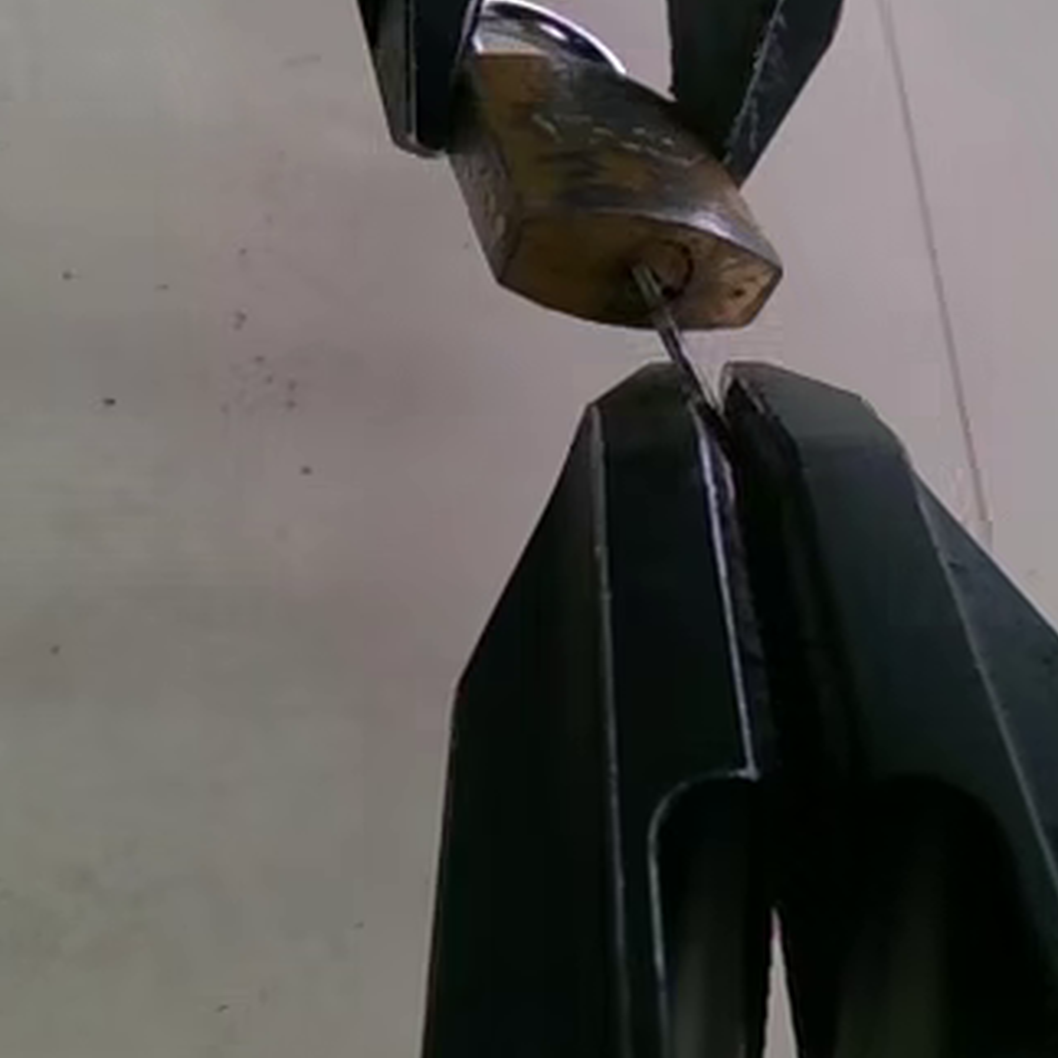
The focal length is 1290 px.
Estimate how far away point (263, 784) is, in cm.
16.5
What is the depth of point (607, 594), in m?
0.07
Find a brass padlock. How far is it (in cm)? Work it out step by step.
Location: (584, 181)
Endpoints: (453, 155), (761, 232)
Span in the image = √((761 - 453)² + (232 - 155)²) = 317 px
Real span ≈ 2.6 cm
Depth = focal length · real span / span in the image = 1290 · 2.6 / 317 = 10.6 cm
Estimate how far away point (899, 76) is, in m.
0.32
